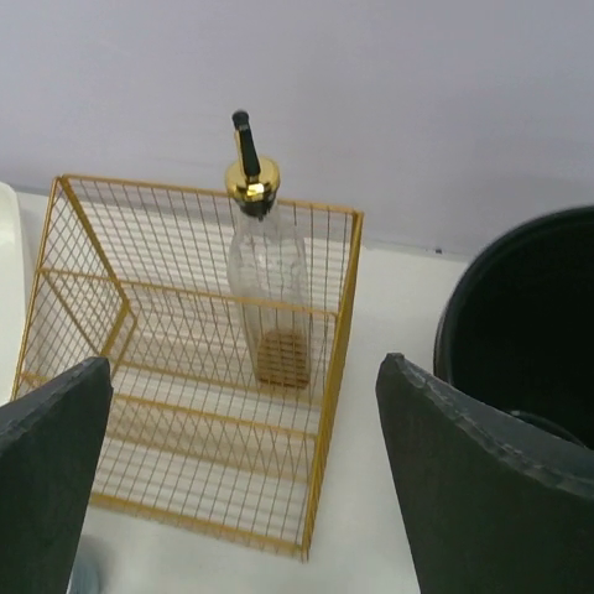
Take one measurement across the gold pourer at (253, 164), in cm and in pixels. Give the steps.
True size ≈ 2.7 cm
Endpoints: (234, 162), (277, 168)
Size in pixels = √((277 − 234)² + (168 − 162)²) = 43 px
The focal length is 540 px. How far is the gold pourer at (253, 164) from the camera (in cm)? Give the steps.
Distance from the camera = focal length × true size / size in pixels = 540 × 2.7 / 43 = 33.9 cm
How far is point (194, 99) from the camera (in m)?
0.584
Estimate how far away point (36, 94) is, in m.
0.647
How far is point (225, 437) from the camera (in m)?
0.547
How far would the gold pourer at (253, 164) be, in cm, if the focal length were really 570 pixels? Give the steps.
Distance from the camera = focal length × true size / size in pixels = 570 × 2.7 / 43 = 35.8 cm
